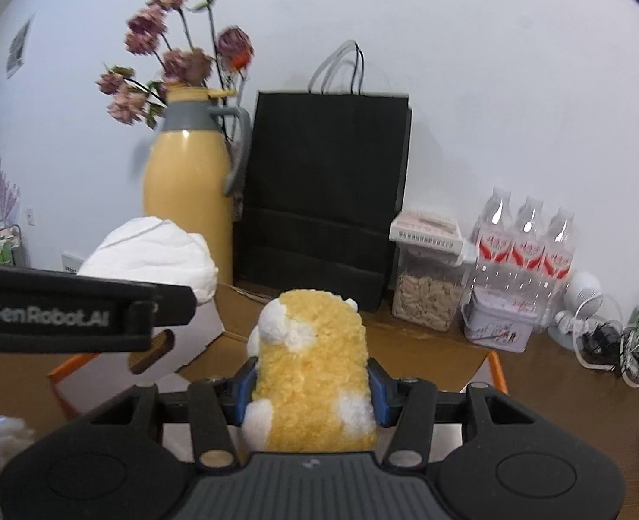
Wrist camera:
### i need the depth for point [149, 269]
Roughly is fine. Reply in plain English.
I'd say 154 mm.

### What depth does the camera see the open box at pixel [449, 357] at? Roughly is fine. Reply in plain English.
294 mm from the camera.

### What's the distance from my viewpoint to point [298, 95]? Roughly is fine. Reply in plain English.
462 mm from the camera.

### Of the two, point [113, 382] and point [538, 258], which one is farther back? Reply in plain English.
The farther one is point [538, 258].

### Where along the depth axis is point [329, 56], counting from the camera? Roughly is fine. Reply in plain English.
Its depth is about 515 mm.

### How far away from the viewer does point [256, 367] sit? Roughly is fine. Reply in plain English.
I'd say 113 mm.

### How far off is the open box at pixel [449, 357] from point [113, 382]? Roughly is fine. Reply in plain English.
My estimate is 319 mm.

### Where along the depth axis is point [325, 136], counting from the camera? Roughly is fine. Reply in plain English.
About 459 mm.

